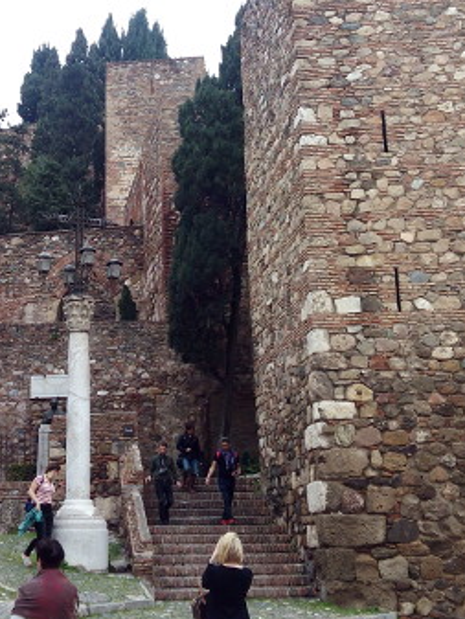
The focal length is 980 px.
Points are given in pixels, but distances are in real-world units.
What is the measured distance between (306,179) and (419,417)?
120 inches

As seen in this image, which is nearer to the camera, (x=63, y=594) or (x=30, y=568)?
(x=63, y=594)

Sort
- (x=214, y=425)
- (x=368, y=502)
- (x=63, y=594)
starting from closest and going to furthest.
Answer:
(x=63, y=594) < (x=368, y=502) < (x=214, y=425)

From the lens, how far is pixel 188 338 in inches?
846

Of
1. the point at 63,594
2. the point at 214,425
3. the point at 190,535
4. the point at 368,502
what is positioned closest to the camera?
the point at 63,594

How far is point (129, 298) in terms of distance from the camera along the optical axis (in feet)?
91.7

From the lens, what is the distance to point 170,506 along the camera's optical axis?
49.4 feet

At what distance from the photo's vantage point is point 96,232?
30.1 metres

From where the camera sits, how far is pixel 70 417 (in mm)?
15101

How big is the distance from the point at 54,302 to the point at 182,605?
1875cm

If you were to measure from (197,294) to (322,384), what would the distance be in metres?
10.3

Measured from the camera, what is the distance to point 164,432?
72.0 ft

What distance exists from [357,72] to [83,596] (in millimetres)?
7038

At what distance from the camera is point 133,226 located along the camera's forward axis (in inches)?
1181

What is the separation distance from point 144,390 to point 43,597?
57.0 ft

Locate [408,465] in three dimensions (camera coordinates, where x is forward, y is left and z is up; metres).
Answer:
(11.33, -1.96, -1.74)

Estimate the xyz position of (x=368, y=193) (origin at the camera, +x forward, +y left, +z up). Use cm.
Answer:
(1183, -162, 139)

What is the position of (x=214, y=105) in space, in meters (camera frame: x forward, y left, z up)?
(22.68, 0.43, 4.75)

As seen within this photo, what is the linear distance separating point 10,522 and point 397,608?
8.07 meters

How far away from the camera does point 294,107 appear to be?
12.2 meters

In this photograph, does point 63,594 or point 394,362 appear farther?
point 394,362

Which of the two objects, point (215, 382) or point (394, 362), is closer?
point (394, 362)

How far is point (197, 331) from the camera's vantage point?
2143 centimetres
